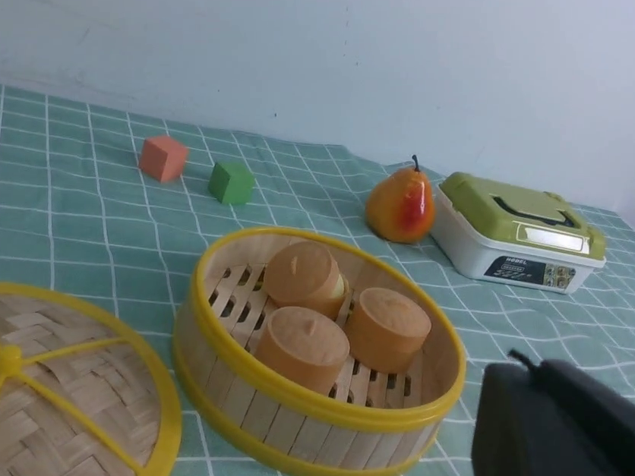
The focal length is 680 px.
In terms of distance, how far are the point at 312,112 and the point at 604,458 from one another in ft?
2.907

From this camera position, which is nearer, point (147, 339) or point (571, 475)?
point (571, 475)

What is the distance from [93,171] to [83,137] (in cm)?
7.5

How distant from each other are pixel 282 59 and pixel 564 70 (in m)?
0.440

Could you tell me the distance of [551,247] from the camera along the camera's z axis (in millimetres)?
825

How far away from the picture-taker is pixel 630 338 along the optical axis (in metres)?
0.851

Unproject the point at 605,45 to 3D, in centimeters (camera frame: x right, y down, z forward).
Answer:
(42.0, -28.2, 105.1)

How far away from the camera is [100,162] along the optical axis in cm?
71.3

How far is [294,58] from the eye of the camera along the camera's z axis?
2.943 feet

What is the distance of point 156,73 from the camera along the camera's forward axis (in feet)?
2.772

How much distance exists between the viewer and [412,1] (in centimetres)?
90.7

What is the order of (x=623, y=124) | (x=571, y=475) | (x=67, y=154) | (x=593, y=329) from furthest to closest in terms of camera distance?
(x=623, y=124) → (x=593, y=329) → (x=67, y=154) → (x=571, y=475)

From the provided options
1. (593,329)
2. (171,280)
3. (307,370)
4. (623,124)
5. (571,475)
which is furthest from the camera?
(623,124)

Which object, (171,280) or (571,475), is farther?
(171,280)

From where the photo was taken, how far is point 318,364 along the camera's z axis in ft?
1.501

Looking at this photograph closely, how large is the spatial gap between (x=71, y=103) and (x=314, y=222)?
1.080ft

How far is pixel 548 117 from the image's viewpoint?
43.23 inches

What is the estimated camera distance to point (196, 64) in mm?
855

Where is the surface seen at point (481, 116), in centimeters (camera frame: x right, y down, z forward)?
(24.4, -18.2, 105.5)

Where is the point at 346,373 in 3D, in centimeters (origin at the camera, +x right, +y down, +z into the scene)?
(2.2, 10.3, 52.5)

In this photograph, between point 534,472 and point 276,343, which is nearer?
point 534,472

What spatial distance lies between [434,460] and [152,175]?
0.412 meters

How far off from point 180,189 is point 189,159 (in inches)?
3.20
